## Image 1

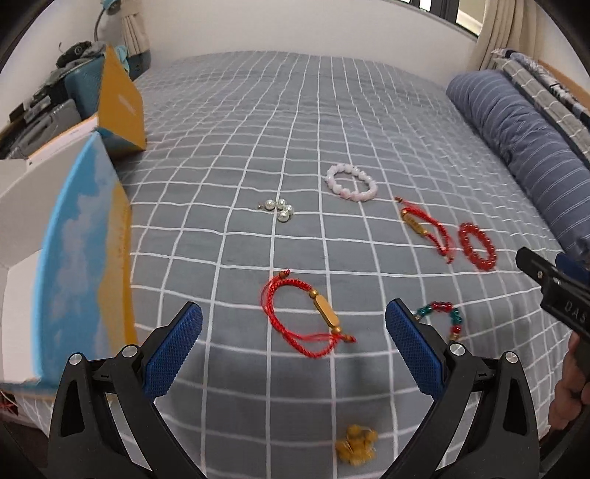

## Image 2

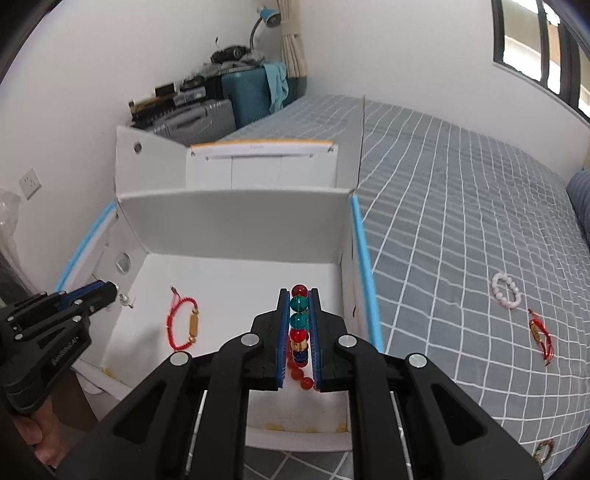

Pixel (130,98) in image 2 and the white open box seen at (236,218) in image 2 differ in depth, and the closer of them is the white open box seen at (236,218) in image 2.
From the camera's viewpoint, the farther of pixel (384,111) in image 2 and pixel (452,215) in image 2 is pixel (384,111) in image 2.
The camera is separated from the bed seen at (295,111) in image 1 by 45 centimeters.
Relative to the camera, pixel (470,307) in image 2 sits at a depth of 25 centimeters.
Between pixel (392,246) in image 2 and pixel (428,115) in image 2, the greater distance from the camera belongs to pixel (428,115) in image 2.
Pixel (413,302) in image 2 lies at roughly 26 centimeters from the camera.
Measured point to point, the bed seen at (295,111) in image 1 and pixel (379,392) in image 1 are 52 centimeters apart.
